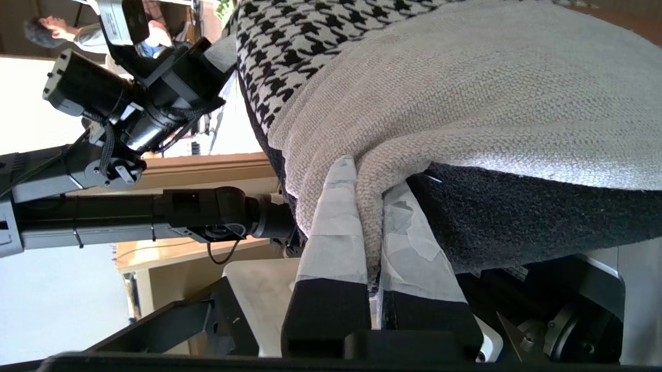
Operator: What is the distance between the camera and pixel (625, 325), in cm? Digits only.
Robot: 38
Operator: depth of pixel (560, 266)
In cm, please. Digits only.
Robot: 45
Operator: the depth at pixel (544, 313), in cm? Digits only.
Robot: 45
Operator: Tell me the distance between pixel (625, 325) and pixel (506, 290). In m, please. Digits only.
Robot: 0.14
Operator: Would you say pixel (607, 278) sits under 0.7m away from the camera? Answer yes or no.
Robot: Yes.
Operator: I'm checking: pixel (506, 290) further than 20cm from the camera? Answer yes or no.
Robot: Yes.
